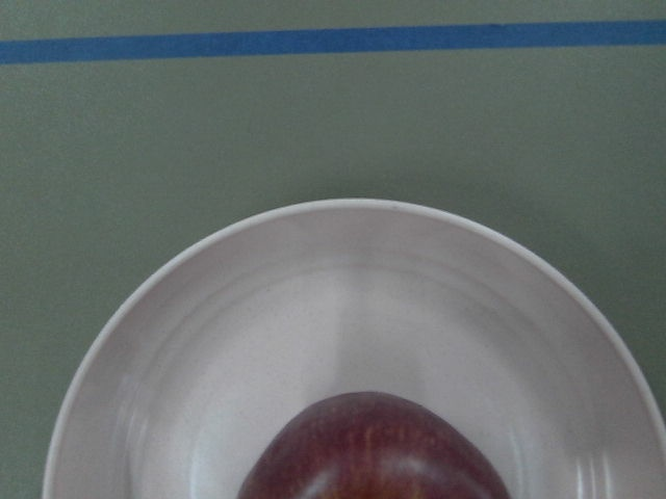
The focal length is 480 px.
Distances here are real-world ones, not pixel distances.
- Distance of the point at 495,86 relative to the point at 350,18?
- 6.3 cm
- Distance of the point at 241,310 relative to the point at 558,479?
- 12.6 cm
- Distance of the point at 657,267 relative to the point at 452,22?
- 12.1 cm
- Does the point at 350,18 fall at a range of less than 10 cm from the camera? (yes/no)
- no
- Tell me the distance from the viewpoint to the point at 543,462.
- 16.8 cm
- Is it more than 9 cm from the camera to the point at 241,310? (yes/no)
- yes
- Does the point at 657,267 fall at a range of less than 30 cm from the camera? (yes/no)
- yes
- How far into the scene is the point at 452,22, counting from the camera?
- 19.0 cm
